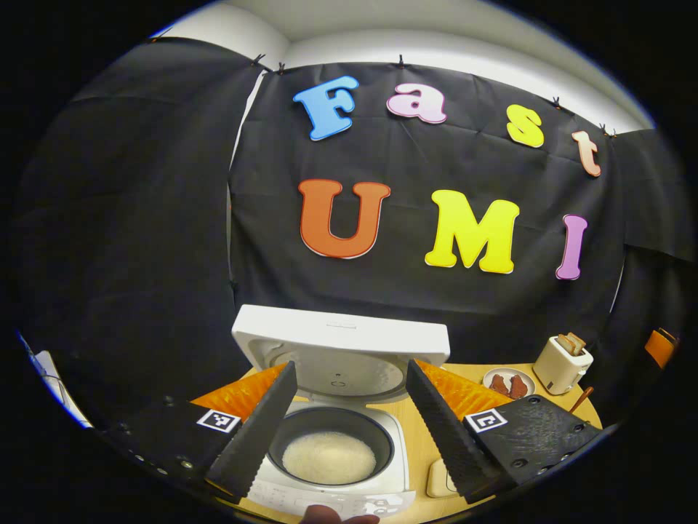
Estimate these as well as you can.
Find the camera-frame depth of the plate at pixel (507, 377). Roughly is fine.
52 cm
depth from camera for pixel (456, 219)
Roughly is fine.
72 cm
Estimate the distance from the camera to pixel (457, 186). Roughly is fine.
70 cm
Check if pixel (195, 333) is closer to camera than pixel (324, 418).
no
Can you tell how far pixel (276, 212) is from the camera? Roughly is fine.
80 cm
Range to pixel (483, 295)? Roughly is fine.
73 cm
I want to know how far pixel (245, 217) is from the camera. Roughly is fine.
80 cm
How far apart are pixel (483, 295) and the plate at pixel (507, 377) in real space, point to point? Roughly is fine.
35 cm
